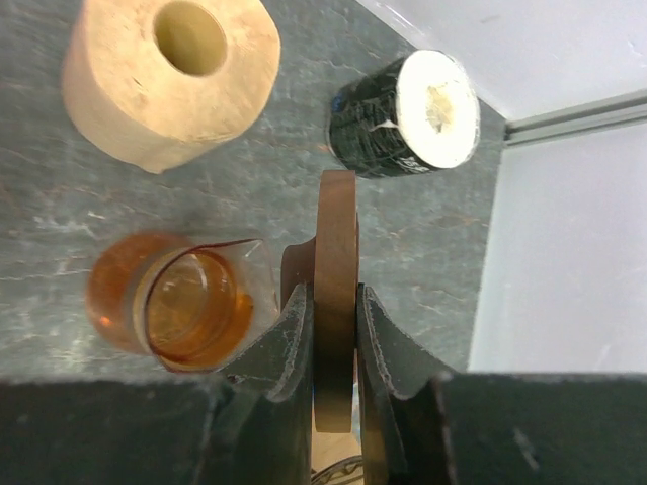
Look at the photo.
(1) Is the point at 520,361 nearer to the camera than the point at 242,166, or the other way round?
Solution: The point at 242,166.
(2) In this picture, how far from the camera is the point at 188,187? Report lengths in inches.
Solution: About 13.7 in.
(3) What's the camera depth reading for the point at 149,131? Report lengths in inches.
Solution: About 9.1 in.
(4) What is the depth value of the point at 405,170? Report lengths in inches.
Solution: About 15.2 in.
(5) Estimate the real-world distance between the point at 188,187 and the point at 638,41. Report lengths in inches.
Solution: About 18.4 in.
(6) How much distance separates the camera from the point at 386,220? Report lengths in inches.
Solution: About 18.6 in.
